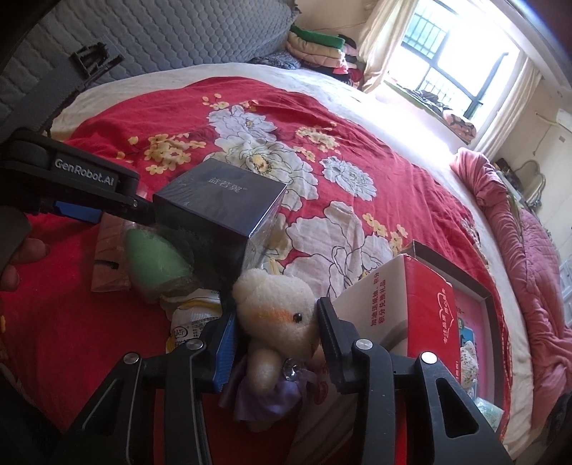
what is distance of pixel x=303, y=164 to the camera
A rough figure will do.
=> It's roughly 32 cm from the lens.
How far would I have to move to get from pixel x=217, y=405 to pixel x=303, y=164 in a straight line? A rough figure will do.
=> 31 cm or so.
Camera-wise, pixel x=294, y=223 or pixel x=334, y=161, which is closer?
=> Should be pixel x=294, y=223.
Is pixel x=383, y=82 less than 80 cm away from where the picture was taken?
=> No.
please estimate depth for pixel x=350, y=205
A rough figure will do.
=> About 28 cm from the camera.
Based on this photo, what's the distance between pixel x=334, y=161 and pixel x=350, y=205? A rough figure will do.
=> It comes to 13 cm.
